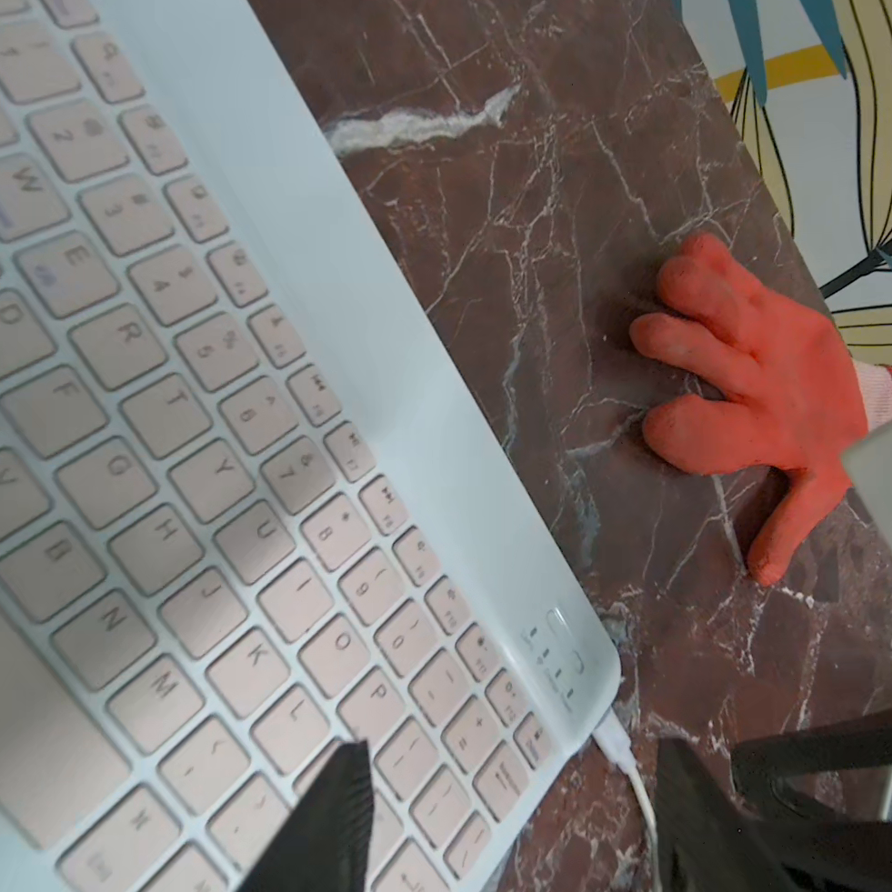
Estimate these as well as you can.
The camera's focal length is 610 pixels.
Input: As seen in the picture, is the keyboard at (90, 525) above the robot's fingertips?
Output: yes
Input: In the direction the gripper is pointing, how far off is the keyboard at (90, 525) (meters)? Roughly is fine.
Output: 0.04 meters
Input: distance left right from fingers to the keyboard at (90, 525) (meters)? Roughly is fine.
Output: 0.09 meters left
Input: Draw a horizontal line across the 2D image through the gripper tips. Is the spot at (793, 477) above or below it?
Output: above
